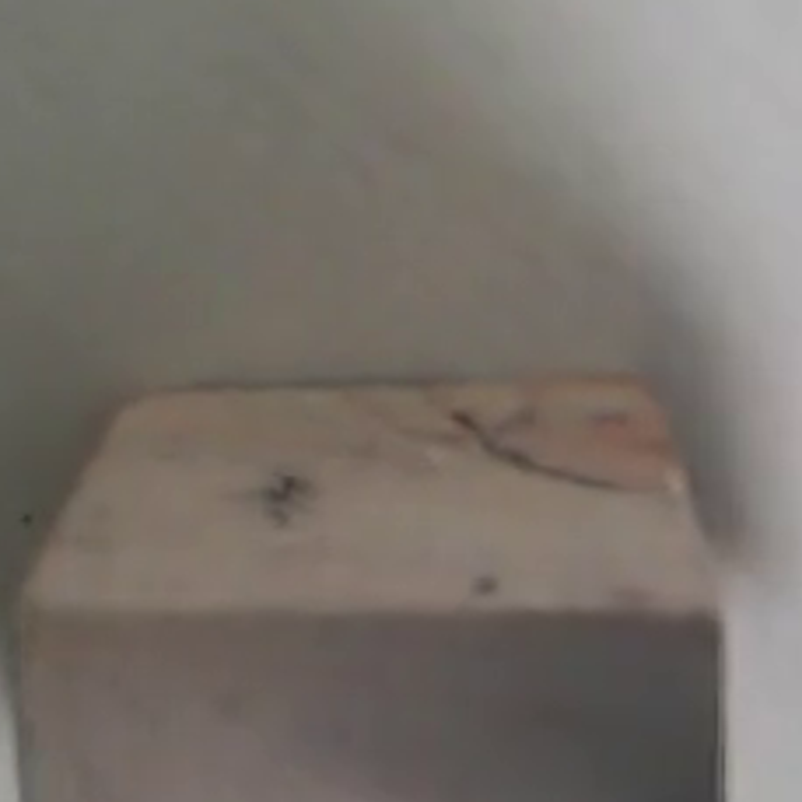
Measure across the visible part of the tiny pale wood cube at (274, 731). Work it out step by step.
True size ~ 4.0 cm
Endpoints: (19, 731), (723, 731)
Apparent size = 723 - 19 = 704 px
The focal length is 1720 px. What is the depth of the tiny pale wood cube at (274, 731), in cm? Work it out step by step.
Depth = focal length * true size / apparent size = 1720 * 4.0 / 704 = 9.8 cm
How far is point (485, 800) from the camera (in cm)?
9.9
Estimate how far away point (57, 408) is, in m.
0.138
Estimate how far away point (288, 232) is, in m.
0.135
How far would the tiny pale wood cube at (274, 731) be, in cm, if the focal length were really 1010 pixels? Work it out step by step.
Depth = focal length * true size / apparent size = 1010 * 4.0 / 704 = 5.7 cm
